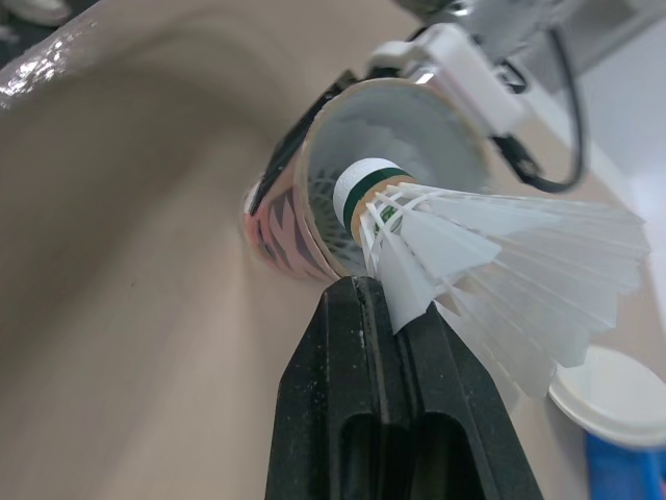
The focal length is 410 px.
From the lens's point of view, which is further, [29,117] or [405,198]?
[29,117]

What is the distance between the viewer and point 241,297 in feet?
0.777

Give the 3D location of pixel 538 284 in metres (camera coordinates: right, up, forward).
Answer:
(0.045, -0.007, 0.090)

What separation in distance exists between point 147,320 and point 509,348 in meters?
0.170

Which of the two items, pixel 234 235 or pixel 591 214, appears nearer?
pixel 591 214

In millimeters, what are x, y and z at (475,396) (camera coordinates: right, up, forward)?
(21, -22, 61)

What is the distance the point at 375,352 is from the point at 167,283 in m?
0.176

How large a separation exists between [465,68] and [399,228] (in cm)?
10.7

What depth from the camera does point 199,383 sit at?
207 mm

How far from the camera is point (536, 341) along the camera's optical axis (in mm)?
95

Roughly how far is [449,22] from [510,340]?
0.596 feet

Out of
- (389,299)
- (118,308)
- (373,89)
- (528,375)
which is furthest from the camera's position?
(118,308)

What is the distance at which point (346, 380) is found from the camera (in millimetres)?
60

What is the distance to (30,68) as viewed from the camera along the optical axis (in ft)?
0.676

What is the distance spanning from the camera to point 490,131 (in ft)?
0.565

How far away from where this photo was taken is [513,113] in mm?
169

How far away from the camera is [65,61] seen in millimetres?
218

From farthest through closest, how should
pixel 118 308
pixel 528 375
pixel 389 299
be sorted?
pixel 118 308 → pixel 528 375 → pixel 389 299

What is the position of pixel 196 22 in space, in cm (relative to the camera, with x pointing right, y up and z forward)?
(-9.7, 16.0, 28.3)

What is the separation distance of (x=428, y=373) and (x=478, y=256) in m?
0.030

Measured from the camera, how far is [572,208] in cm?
8.5

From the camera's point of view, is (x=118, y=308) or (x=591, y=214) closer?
(x=591, y=214)
